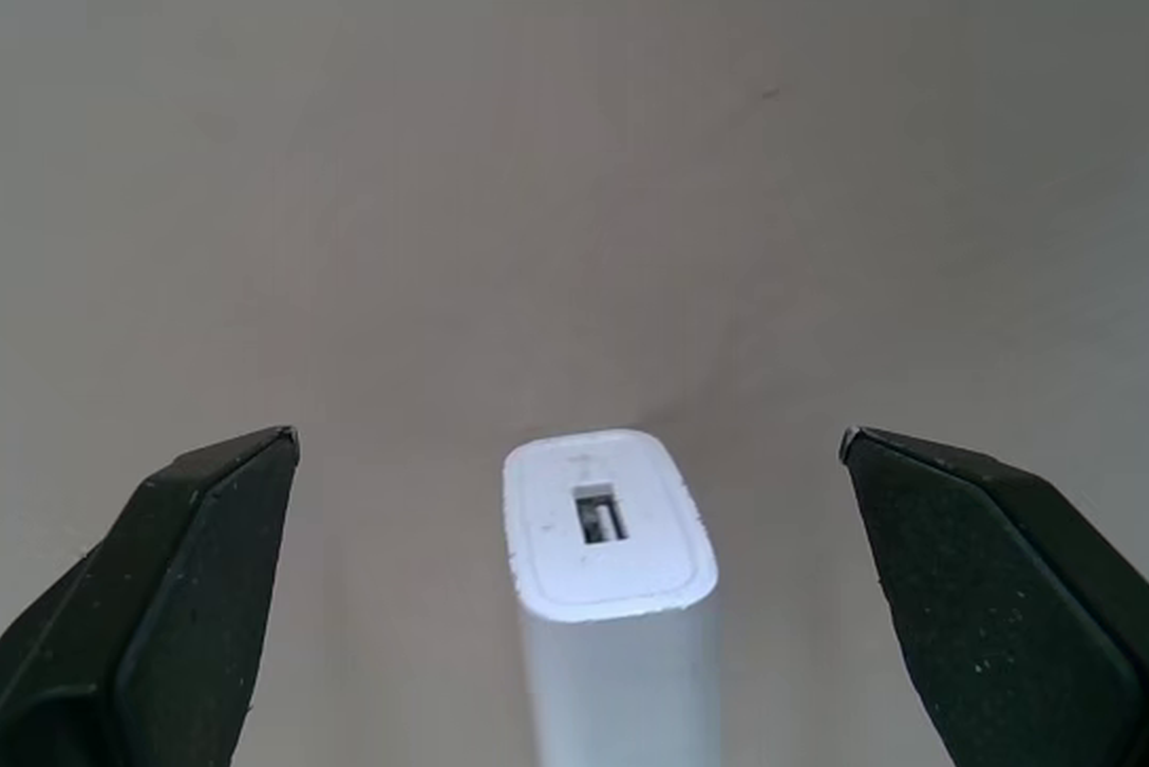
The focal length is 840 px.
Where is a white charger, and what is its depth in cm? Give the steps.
Location: (611, 552)
Edge pixels: (527, 671), (718, 644)
Apparent size = sqrt((718 - 527)^2 + (671 - 644)^2) = 193 px
Real size ≈ 2.1 cm
Distance from the camera = focal length * real size / apparent size = 840 * 2.1 / 193 = 9.1 cm
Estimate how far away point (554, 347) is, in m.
0.12
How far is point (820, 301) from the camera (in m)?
0.12
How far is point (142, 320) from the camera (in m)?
0.12
